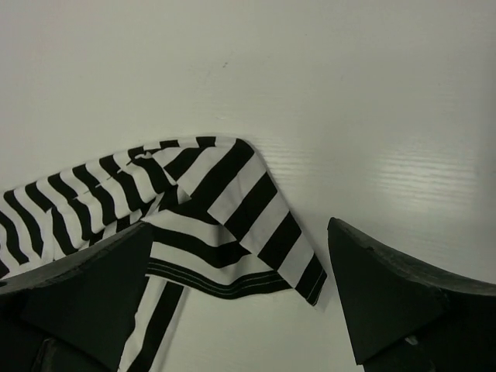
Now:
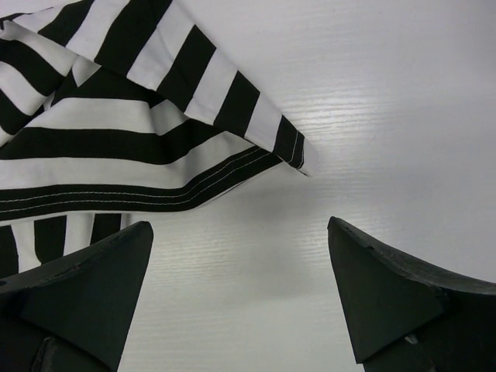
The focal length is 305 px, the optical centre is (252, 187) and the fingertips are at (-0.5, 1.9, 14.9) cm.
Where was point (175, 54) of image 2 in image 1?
[245, 195]
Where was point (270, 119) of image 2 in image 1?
[302, 258]
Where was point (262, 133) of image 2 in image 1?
[292, 268]
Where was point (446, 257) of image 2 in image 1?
out of view
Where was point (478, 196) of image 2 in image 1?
out of view
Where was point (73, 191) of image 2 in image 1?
[158, 263]
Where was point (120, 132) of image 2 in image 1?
[195, 239]
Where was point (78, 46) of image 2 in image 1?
[183, 184]
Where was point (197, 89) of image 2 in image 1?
[253, 224]
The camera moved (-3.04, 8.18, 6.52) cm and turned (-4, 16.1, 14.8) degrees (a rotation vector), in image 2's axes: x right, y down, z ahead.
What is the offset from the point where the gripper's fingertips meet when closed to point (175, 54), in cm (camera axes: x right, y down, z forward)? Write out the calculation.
Match in image 1: (245, 195)
Lens distortion: small
With the camera's turn undone = (245, 195) rotated by (4, -16.1, -14.8) degrees = (157, 187)
Parallax in y = 187 - 54 = 133 px
Pixels from centre = 187 - 187 = 0 px
Depth = (focal length * move down - pixels from centre * move ahead) / parallax = (305 * 8.18 - 0 * 6.52) / 133 = (2494.9 - 0) / 133 = 2494.9 / 133 = 18.8 cm
Right of the camera ~ -4.8 cm
Down from the camera ~ -8.3 cm
Offset = (right, down, depth) - fingertips = (-4.8, -8.3, 18.8) - (-0.5, 1.9, 14.9) = (-4.3, -10.2, 3.9) cm
Would closing now pinch that exact spot? no
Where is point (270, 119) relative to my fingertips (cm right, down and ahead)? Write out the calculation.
Match in image 1: (302, 258)
Lens distortion: small
With the camera's turn undone = (302, 258) rotated by (4, -16.1, -14.8) degrees = (230, 231)
Parallax in y = 231 - 119 = 112 px
Pixels from centre = 231 - 187 = 44 px
Depth = (focal length * move down - pixels from centre * move ahead) / parallax = (305 * 8.18 - 44 * 6.52) / 112 = (2494.9 - 286.88) / 112 = 2208.02 / 112 = 19.7 cm
Right of the camera = (x - centre x) * depth / focal length = (270 - 252) * 19.7 / 305 = 1.2 cm
Down from the camera = (y - centre y) * depth / focal length = (119 - 187) * 19.7 / 305 = -4.4 cm
Offset = (right, down, depth) - fingertips = (1.2, -4.4, 19.7) - (-0.5, 1.9, 14.9) = (1.7, -6.3, 4.8) cm
Would closing now pinch that exact spot? no
